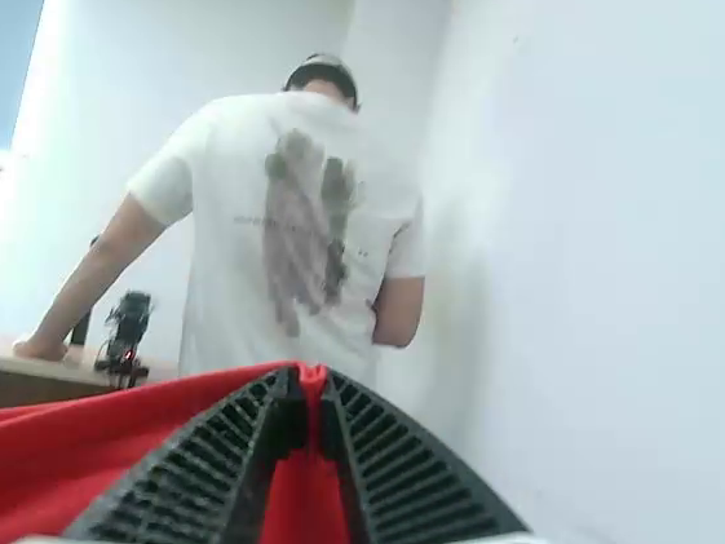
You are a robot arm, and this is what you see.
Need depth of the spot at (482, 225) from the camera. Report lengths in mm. About 1023 millimeters.
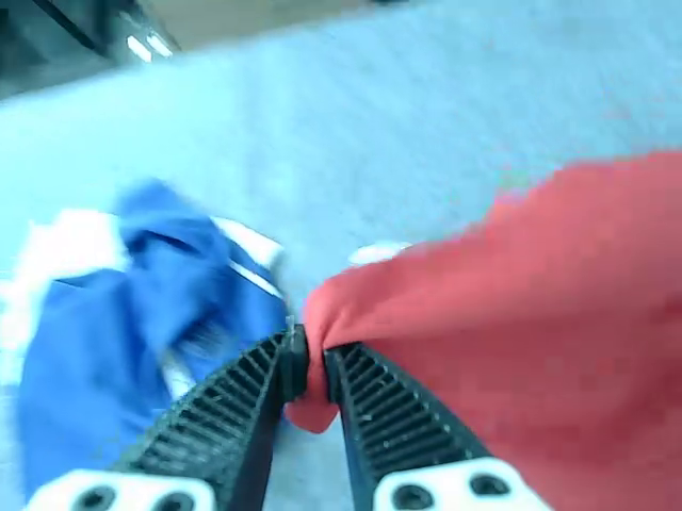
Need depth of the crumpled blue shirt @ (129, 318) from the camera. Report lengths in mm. About 331 millimeters.
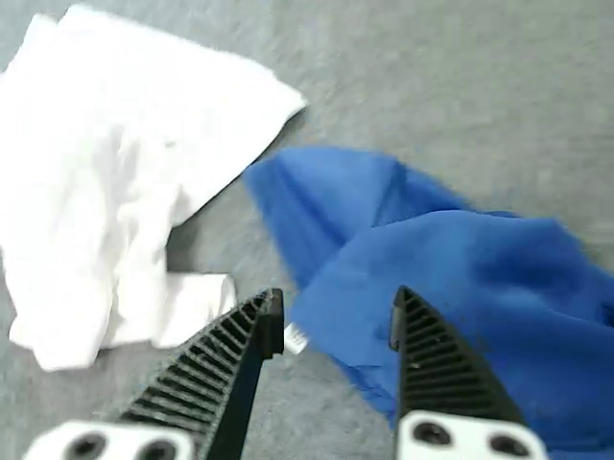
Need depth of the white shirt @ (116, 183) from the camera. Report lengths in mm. About 261 millimeters.
